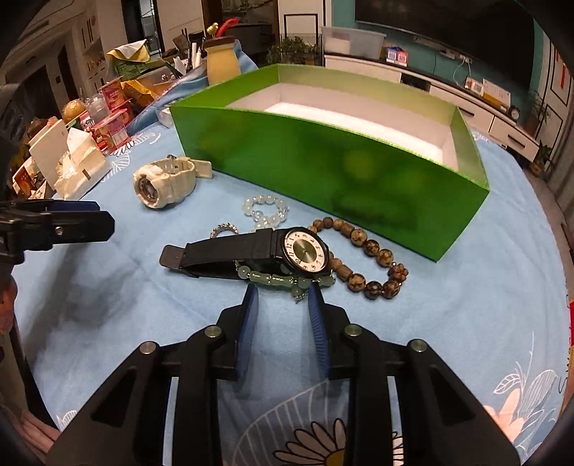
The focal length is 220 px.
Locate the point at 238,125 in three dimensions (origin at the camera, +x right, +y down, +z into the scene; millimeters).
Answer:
(-35, -83, 153)

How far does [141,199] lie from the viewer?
0.181 m

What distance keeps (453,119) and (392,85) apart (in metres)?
0.092

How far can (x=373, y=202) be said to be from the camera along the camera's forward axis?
13.8cm

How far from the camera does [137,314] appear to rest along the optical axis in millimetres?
125

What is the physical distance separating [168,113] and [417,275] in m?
0.397

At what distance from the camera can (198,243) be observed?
0.139 metres

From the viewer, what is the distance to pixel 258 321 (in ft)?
0.405

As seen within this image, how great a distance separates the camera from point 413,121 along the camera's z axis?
23.5cm

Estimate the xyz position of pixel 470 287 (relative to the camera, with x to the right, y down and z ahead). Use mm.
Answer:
(144, 42, 121)

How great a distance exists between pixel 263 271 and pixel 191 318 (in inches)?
2.21

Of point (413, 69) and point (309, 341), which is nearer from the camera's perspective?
point (309, 341)

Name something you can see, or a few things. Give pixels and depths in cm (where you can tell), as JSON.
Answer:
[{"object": "green bead bracelet", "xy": [272, 279]}, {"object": "clear bead bracelet", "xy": [265, 212]}, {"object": "sparkly ring", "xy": [224, 227]}, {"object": "brown bead bracelet", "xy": [373, 265]}, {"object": "black wristwatch", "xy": [305, 251], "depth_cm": 12.7}]

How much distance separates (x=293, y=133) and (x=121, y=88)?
0.484 m

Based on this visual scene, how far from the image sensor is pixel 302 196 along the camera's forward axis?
17.5cm

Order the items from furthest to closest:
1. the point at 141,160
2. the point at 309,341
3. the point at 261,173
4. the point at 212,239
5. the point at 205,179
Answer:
the point at 141,160 → the point at 205,179 → the point at 261,173 → the point at 212,239 → the point at 309,341

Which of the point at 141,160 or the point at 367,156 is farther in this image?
the point at 141,160

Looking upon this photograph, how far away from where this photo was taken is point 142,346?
2.51 inches
